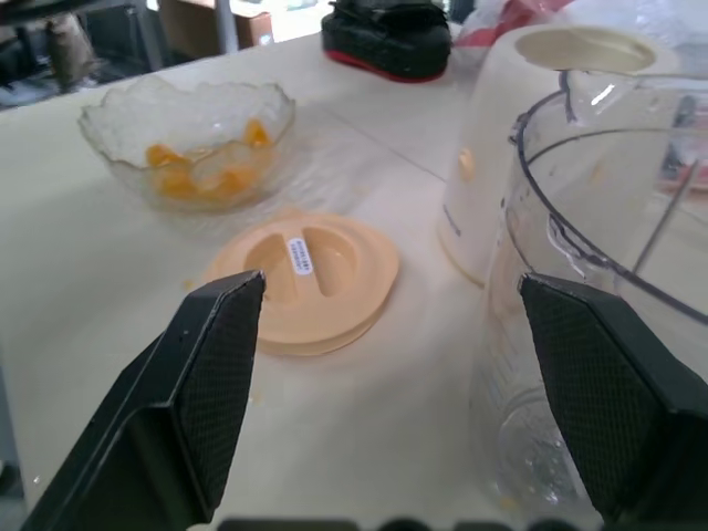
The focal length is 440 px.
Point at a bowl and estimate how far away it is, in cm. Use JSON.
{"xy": [200, 138], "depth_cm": 45.8}
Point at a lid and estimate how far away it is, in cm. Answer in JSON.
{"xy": [330, 268], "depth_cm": 31.6}
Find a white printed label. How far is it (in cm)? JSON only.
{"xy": [301, 259], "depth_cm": 30.8}
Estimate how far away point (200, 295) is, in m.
0.080
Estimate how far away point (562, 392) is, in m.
0.082
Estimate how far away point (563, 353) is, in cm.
8.2
